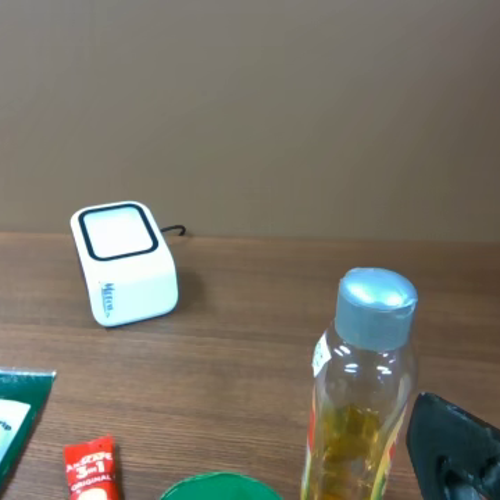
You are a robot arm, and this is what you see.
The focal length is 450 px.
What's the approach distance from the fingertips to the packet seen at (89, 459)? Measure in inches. 5.4 inches
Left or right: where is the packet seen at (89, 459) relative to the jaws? left
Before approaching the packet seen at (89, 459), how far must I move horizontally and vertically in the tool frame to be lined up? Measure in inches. 2.7 inches to the left, 6.9 inches down
